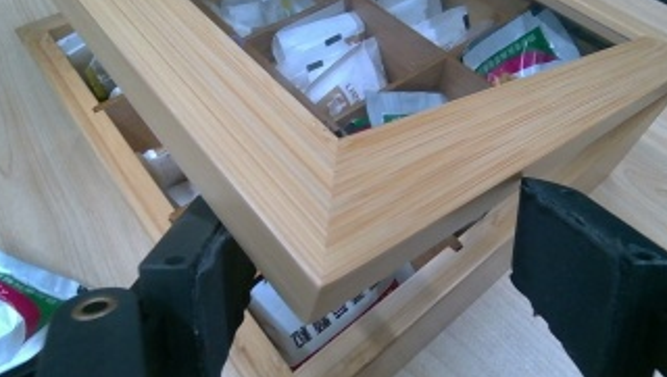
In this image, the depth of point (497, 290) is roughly 22.2 centimeters.
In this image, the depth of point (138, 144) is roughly 21.0 centimeters.
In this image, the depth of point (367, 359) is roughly 13.4 centimeters.
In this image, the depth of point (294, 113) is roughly 9.4 centimeters.
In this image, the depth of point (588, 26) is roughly 22.4 centimeters.
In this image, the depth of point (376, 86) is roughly 23.7 centimeters.
